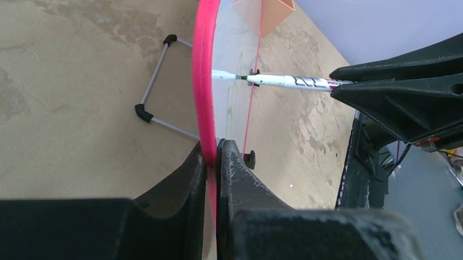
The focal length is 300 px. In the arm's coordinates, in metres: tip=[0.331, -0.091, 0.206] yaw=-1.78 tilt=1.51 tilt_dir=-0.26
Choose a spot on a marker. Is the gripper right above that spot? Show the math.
Marker: pixel (297, 82)
Going straight down, the gripper lands at: (105, 229)
Offset right in the image ≈ 0.075 m
Offset up in the image ≈ 0.083 m
Image right, in the arm's axes = (cos(yaw), sin(yaw)) = (cos(-1.78), sin(-1.78)) = (-0.208, -0.978)
Image up, in the arm's axes = (-sin(yaw), cos(yaw)) = (0.978, -0.208)
Move = offset right · image right + offset up · image up = 0.075 · (-0.208, -0.978) + 0.083 · (0.978, -0.208) = (0.066, -0.091) m
New position = tip + move = (0.331, -0.091) + (0.066, -0.091) = (0.397, -0.182) m
Distance to move = √(0.066² + (-0.091)²) = 0.112 m
Lined up (within 0.02 m)? 0.112 ≥ 0.02, so no
